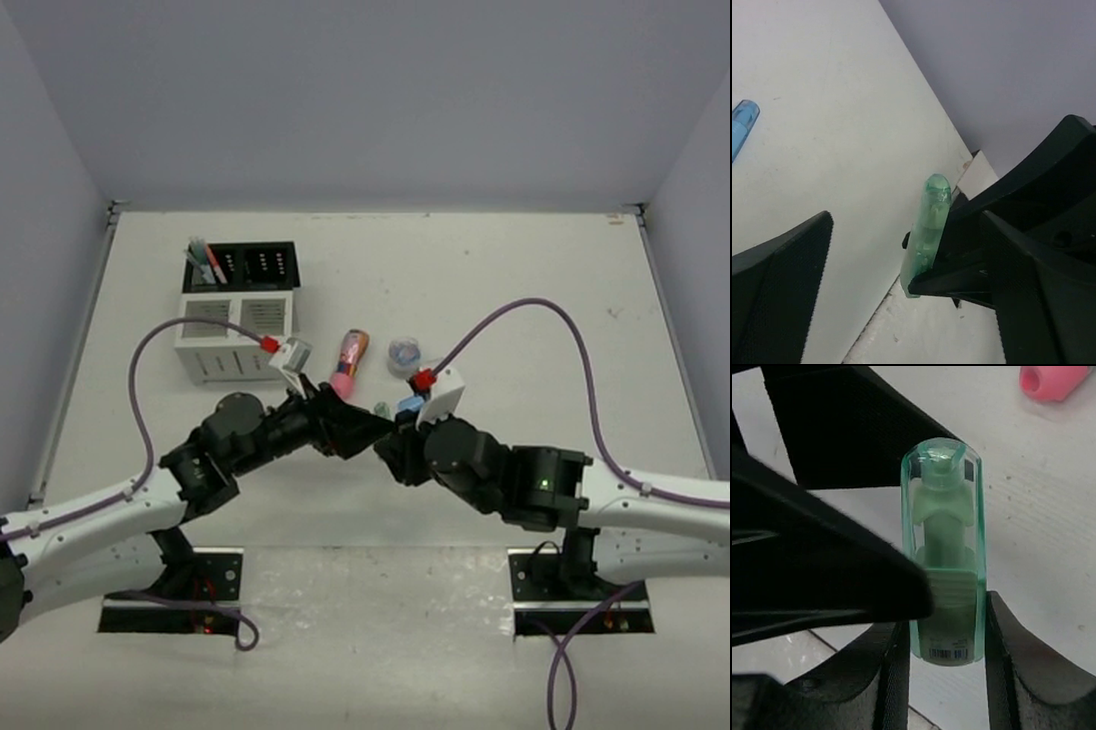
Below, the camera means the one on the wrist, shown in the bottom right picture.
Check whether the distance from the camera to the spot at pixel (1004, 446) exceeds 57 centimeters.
No.
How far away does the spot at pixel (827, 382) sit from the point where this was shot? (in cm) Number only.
15.9
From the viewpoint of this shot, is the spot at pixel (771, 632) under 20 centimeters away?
Yes.
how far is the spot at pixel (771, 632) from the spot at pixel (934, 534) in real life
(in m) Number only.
0.045
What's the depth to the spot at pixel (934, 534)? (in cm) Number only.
11.2
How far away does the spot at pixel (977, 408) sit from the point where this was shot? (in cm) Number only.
35.3
